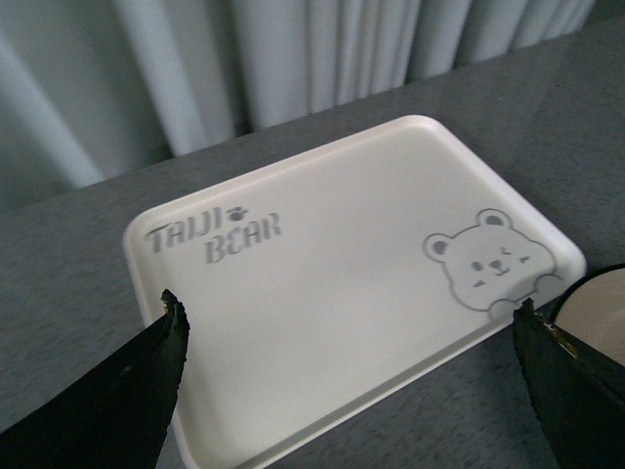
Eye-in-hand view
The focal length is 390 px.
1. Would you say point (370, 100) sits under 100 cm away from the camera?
Yes
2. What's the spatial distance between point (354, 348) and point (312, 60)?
They're about 322 mm apart.
